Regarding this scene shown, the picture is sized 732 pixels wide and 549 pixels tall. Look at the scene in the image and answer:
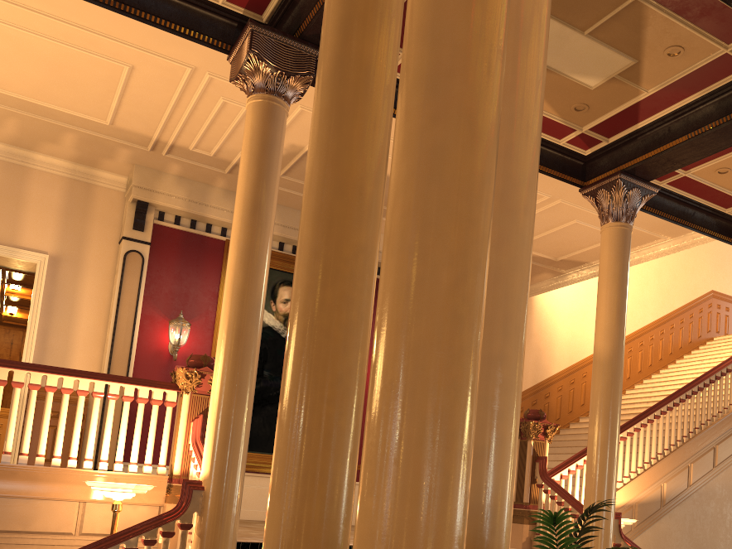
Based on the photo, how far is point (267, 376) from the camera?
1119 cm

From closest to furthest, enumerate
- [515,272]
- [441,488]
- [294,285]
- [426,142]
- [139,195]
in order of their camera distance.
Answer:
[441,488] → [426,142] → [294,285] → [515,272] → [139,195]

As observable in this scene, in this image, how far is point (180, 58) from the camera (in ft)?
26.5

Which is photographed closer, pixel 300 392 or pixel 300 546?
pixel 300 546

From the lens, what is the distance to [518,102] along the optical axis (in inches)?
142

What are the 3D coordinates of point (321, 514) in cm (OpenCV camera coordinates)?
(-17, 93, 271)

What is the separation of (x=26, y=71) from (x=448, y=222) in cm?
778

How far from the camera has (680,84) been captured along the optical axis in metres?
7.18

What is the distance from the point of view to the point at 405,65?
8.25ft

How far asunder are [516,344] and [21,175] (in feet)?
30.1

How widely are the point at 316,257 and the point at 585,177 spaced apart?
6537mm

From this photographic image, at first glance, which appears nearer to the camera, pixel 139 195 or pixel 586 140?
pixel 586 140

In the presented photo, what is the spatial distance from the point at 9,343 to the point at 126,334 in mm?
5876

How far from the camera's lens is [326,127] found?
3.19 metres

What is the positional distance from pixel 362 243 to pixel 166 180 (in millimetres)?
8329

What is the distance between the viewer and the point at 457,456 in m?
2.08

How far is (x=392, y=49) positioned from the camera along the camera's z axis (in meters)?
3.35

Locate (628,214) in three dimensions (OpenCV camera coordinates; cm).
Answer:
(303, -70, 840)

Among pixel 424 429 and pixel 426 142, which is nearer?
pixel 424 429

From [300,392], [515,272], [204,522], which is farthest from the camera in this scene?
[204,522]

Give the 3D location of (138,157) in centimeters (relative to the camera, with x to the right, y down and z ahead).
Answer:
(-307, -151, 1047)

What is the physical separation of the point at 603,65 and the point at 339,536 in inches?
225

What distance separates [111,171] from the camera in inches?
434
